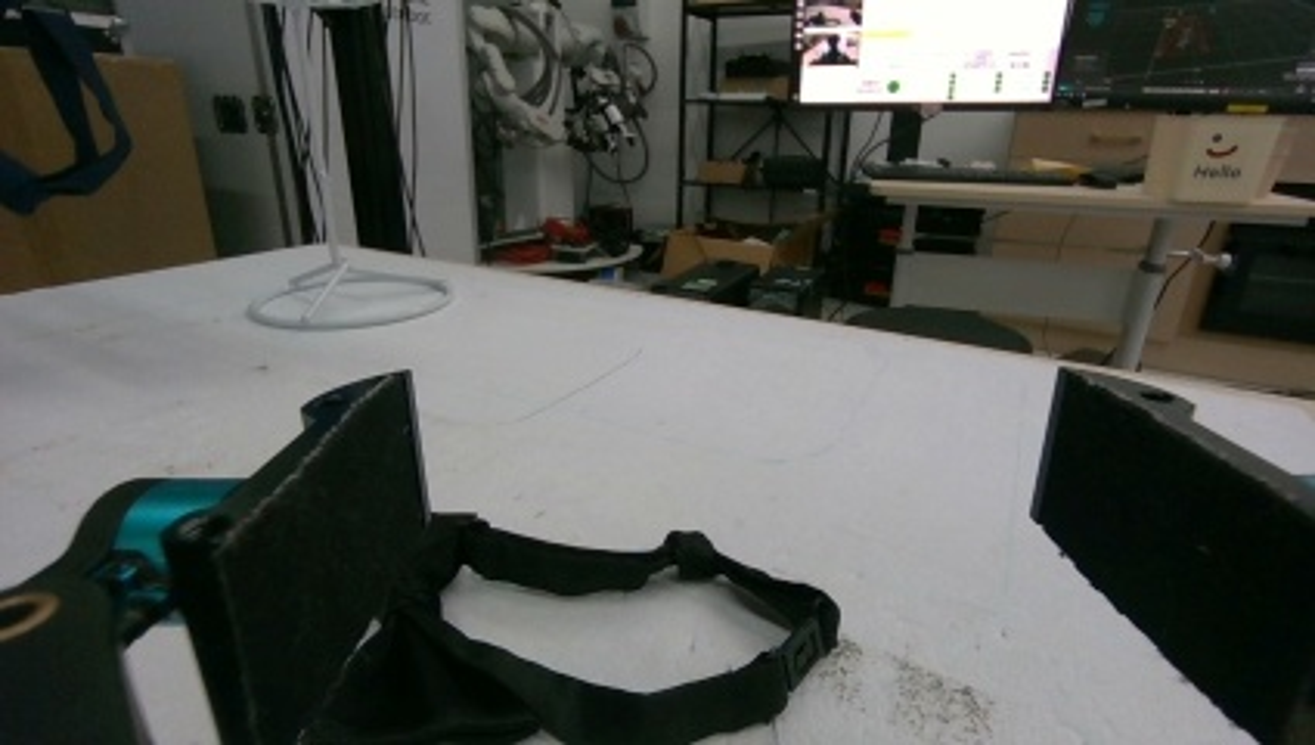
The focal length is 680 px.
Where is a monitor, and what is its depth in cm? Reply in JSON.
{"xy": [888, 54], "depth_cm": 159.2}
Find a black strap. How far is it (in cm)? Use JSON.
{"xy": [435, 687], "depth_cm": 15.1}
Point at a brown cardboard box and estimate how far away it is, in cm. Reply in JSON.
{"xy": [134, 228], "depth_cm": 187.4}
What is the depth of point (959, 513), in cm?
24.5
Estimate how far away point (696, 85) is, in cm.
330.2
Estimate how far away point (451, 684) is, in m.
0.15
